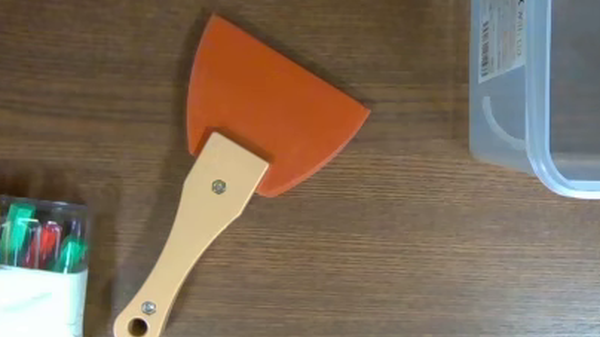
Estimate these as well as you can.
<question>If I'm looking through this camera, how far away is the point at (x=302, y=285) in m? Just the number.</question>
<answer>0.271</answer>
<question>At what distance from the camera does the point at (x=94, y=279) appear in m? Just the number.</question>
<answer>0.270</answer>
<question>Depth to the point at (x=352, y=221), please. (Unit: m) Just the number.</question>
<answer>0.270</answer>
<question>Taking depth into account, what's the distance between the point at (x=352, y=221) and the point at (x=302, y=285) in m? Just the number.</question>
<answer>0.046</answer>
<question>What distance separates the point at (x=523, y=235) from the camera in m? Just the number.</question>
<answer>0.271</answer>
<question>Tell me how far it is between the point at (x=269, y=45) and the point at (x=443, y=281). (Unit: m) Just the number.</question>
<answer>0.164</answer>
